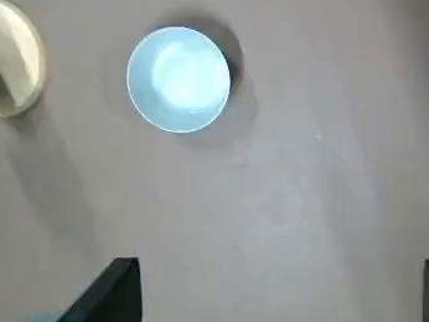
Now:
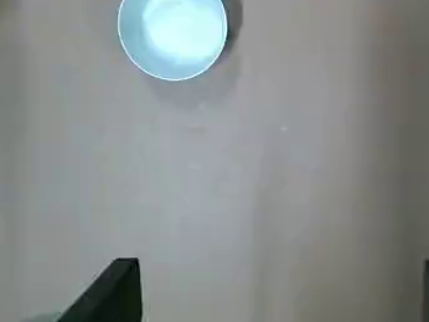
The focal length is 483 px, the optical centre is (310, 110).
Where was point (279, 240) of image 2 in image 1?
[355, 242]
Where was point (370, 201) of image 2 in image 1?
[427, 174]
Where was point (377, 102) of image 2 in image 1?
[397, 76]
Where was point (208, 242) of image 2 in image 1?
[290, 266]
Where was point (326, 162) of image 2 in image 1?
[370, 152]
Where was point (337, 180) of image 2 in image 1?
[388, 165]
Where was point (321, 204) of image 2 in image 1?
[381, 194]
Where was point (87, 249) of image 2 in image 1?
[185, 309]
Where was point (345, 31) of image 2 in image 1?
[339, 21]
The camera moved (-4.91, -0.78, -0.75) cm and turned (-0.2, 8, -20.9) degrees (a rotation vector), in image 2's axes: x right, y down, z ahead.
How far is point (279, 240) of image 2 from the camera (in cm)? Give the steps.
Match in image 1: (355, 242)
Lens distortion: small
With the camera's turn undone = (355, 242) rotated by (0.2, -8, 20.9) degrees = (239, 236)
Shift in x = 239 − 279 = -40 px
Pixels from centre = 239 − 310 = -71 px
Depth = (focal length × move right − pixels from centre × move ahead) ÷ shift = (483 × (-4.91) − (-71) × (-0.75)) ÷ (-40) = (-2371.53 − 53.25) ÷ (-40) = -2424.78 ÷ (-40) = 60.6 cm
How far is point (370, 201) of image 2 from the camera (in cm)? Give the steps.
Match in image 1: (427, 174)
Lens distortion: small
With the camera's turn undone = (427, 174) rotated by (0.2, -8, 20.9) degrees = (330, 196)
Shift in x = 330 − 370 = -40 px
Pixels from centre = 330 − 310 = 20 px
Depth = (focal length × move right − pixels from centre × move ahead) ÷ shift = (483 × (-4.91) − 20 × (-0.75)) ÷ (-40) = (-2371.53 − (-15)) ÷ (-40) = -2356.53 ÷ (-40) = 58.9 cm
